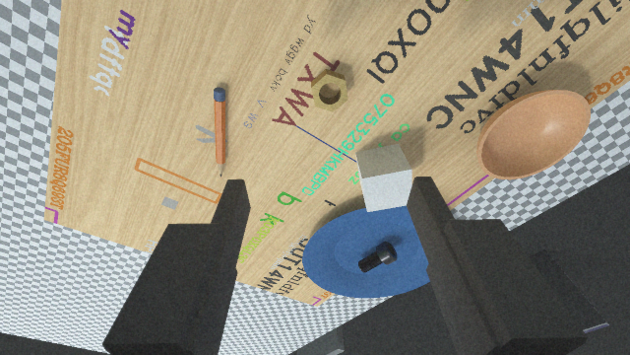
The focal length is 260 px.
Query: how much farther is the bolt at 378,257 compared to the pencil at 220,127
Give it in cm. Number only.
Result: 9.4
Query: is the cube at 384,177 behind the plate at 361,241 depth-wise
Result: No
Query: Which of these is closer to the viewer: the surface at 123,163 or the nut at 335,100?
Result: nut at 335,100
